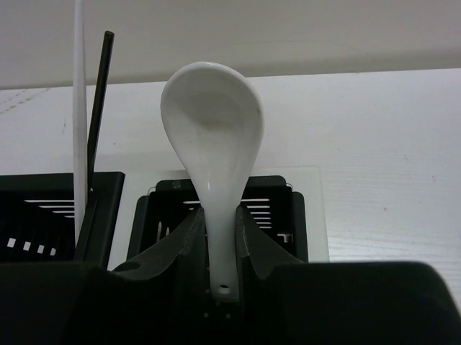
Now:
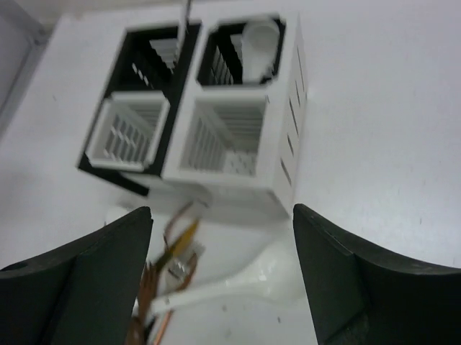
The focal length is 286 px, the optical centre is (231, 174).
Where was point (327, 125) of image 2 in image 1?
hidden
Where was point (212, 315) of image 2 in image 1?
out of view
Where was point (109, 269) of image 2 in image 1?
on the gripper
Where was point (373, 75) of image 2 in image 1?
[396, 207]
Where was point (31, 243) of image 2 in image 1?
out of view
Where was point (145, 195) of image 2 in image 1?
out of view
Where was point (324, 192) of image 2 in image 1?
out of view
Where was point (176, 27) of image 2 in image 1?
[70, 184]
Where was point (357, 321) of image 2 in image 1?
on the gripper
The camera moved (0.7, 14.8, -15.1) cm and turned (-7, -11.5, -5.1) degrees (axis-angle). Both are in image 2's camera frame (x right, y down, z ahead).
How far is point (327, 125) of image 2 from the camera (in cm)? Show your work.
In image 1: hidden, so can't triangulate
Depth by eye ~ 37.1 cm
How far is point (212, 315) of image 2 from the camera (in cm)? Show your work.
In image 1: out of view, so can't triangulate
Depth by eye ~ 33.6 cm
